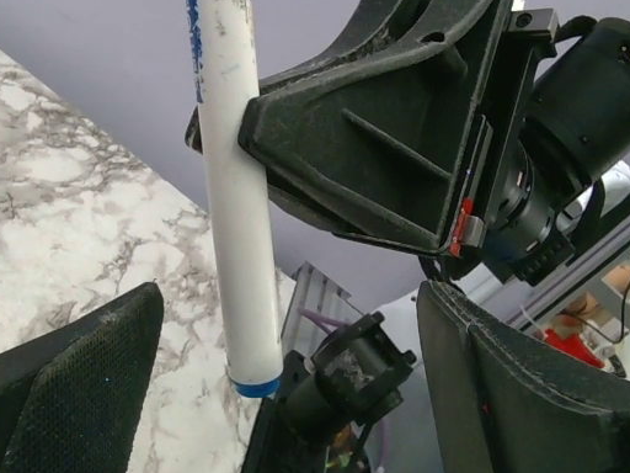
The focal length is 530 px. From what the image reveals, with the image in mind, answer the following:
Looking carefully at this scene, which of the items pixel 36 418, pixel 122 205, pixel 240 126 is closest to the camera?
pixel 36 418

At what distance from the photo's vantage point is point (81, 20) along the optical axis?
715mm

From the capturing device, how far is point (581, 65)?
242 millimetres

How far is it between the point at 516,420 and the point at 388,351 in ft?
1.38

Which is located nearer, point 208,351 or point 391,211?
point 391,211

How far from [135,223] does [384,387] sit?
0.34 metres

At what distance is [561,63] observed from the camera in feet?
0.82

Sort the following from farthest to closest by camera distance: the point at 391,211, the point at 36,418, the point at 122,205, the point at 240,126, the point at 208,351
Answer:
1. the point at 122,205
2. the point at 208,351
3. the point at 391,211
4. the point at 240,126
5. the point at 36,418

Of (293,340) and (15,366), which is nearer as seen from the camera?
(15,366)

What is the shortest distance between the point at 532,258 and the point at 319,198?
0.19 meters

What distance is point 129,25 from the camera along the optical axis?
71.1cm

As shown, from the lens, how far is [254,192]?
0.13m

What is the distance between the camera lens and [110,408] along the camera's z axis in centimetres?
10.9

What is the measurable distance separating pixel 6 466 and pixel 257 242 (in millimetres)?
75

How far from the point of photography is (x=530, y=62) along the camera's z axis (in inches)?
7.48

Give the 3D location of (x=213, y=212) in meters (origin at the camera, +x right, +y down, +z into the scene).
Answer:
(-0.026, -0.006, 0.134)

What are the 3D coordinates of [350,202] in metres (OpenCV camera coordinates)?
(0.010, -0.010, 0.150)

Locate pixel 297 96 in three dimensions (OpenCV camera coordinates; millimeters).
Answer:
(-4, -35, 133)

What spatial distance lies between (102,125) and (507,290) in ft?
2.10

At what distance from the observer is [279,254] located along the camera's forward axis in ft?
2.74

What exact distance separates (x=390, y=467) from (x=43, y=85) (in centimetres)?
65.6

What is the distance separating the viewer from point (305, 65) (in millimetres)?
170

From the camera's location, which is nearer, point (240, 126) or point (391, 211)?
point (240, 126)
